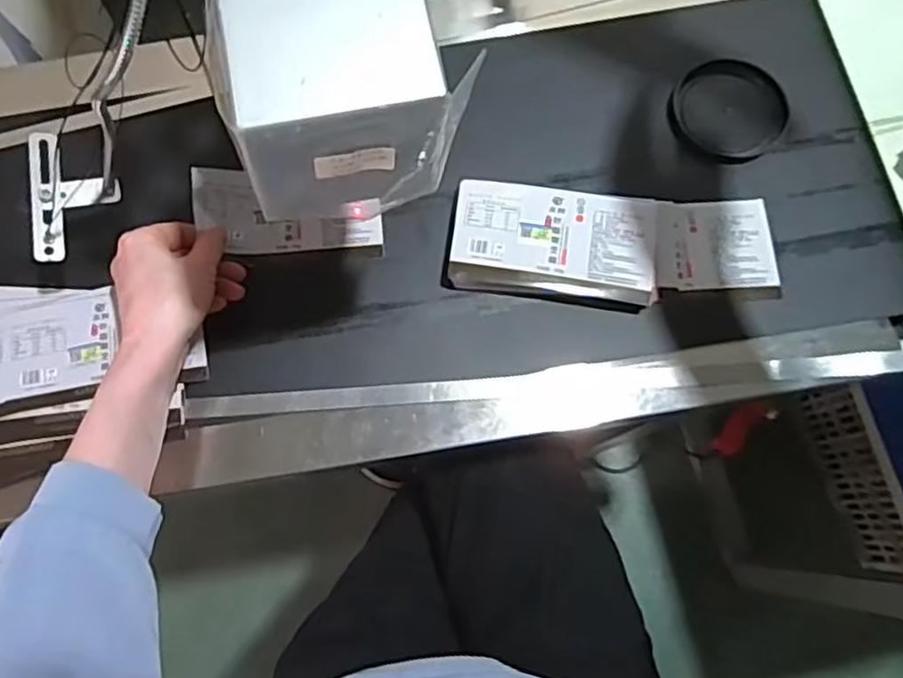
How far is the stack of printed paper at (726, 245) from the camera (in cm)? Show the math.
Opposite edges: (656, 249), (775, 249)
Real size ≈ 9.5 cm
Apparent size = 775 − 656 = 119 px
Focal length ≈ 710 px
Depth = focal length × real size ÷ apparent size = 710 × 9.5 ÷ 119 = 56.7 cm
